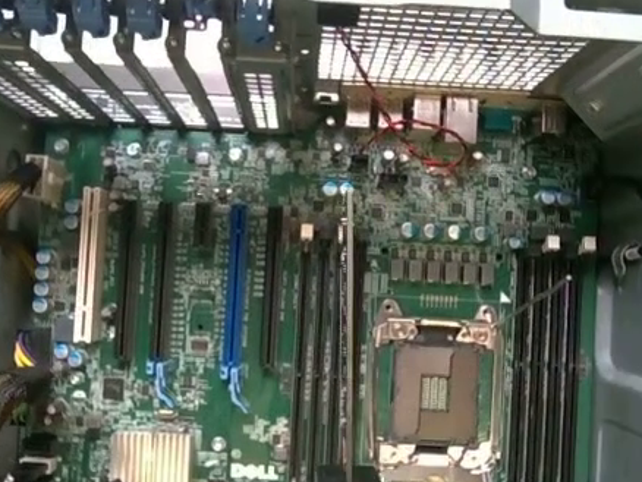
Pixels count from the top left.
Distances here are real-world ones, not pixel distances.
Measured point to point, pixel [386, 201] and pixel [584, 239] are 0.11 metres apart.
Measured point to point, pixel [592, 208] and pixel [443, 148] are 0.09 metres apart.
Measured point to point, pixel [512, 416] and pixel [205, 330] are 0.18 metres apart.
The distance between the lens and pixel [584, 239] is 0.32 metres.
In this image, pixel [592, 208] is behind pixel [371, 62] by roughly 0.06 metres.
